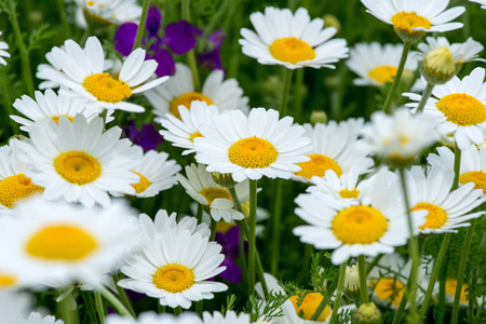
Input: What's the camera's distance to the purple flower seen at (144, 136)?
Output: Approximately 43.7 centimetres
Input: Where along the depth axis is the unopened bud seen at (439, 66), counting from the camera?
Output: Approximately 32.5 centimetres
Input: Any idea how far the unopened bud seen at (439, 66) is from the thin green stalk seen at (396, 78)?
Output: Approximately 4.9 centimetres
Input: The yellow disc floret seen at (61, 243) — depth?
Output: Approximately 26.9 centimetres
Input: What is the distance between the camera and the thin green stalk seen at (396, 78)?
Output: Approximately 37.3 centimetres
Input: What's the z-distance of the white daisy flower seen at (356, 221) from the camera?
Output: Approximately 30.6 centimetres
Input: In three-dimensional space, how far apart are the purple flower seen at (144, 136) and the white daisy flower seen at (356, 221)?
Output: Approximately 15.2 centimetres
